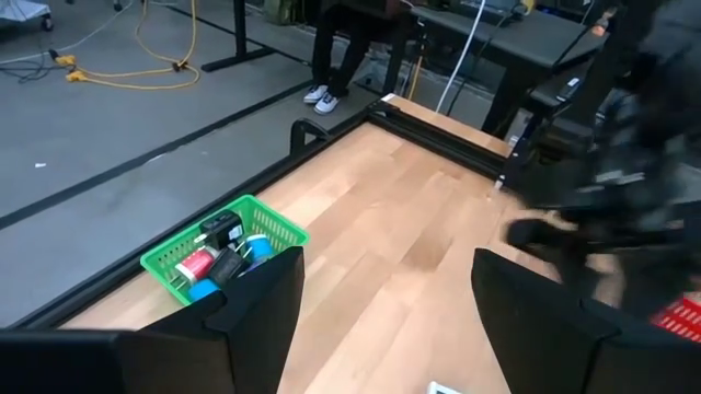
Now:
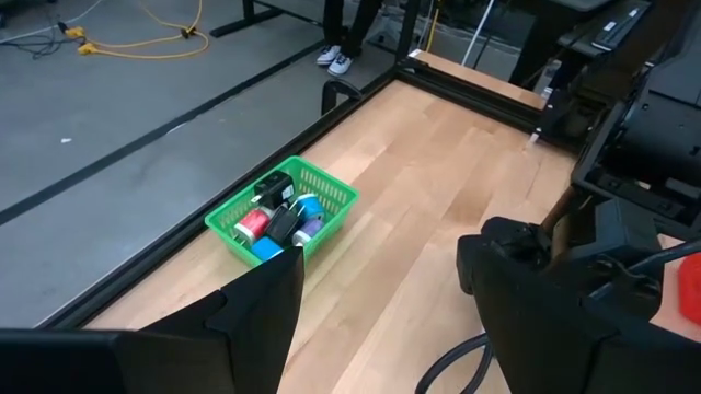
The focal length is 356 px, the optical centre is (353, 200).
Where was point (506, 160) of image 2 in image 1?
[469, 206]
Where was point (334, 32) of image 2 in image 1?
[323, 72]
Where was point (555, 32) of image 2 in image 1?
[524, 83]
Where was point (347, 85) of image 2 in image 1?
[315, 126]
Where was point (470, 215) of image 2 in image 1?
[428, 261]
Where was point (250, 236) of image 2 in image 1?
[190, 278]
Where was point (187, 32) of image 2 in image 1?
[179, 65]
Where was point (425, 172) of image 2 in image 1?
[386, 215]
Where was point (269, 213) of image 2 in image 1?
[214, 254]
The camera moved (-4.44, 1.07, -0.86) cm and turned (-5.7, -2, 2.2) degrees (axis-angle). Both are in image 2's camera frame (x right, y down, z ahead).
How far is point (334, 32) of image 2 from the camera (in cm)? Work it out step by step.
Same point in image 1: (323, 72)
Lens distortion: small
Corrected for the turn = (323, 72) rotated by (5.7, 2, -2.2) degrees = (329, 32)
Shift in x = 329 - 334 = -5 px, too small to triangulate
Estimated depth ~ 251.9 cm
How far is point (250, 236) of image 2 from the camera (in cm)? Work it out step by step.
Same point in image 1: (190, 278)
Lens distortion: small
Corrected for the turn = (190, 278) rotated by (5.7, 2, -2.2) degrees = (210, 246)
Shift in x = 210 - 250 = -40 px
Pixels from centre = 210 - 353 = -143 px
Depth = (focal length * move right - pixels from centre * move ahead) / shift = (356 * (-4.44) - (-143) * (-0.86)) / (-40) = (-1580.64 - 122.98) / (-40) = -1703.62 / (-40) = 42.6 cm
